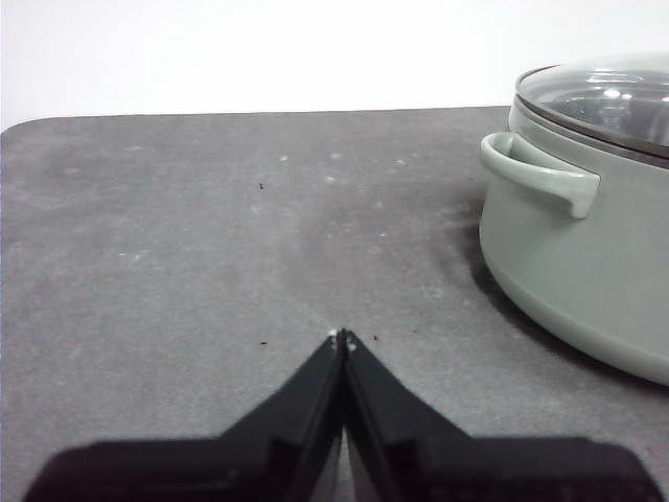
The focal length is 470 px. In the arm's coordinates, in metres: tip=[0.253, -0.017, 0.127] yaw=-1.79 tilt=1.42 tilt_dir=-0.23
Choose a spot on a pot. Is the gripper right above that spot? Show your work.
Pot: at (585, 252)
Going straight down, the gripper lands: below the picture
Error right in the picture ≈ 0.132 m
Error up in the picture ≈ 0.120 m
Picture right, in the arm's axes = (cos(yaw), sin(yaw)) = (cos(-1.79), sin(-1.79)) = (-0.217, -0.976)
Picture up, in the arm's axes = (-sin(yaw), cos(yaw)) = (0.976, -0.217)
Move = error right × picture right + error up × picture up = 0.132 × (-0.217, -0.976) + 0.120 × (0.976, -0.217) = (0.088, -0.155) m
Goal = tip + move = (0.253, -0.017) + (0.088, -0.155) = (0.341, -0.172) m
Distance to move = √(0.088² + (-0.155)²) = 0.178 m
Lined up (within 0.02 m)? 0.178 ≥ 0.02, so no
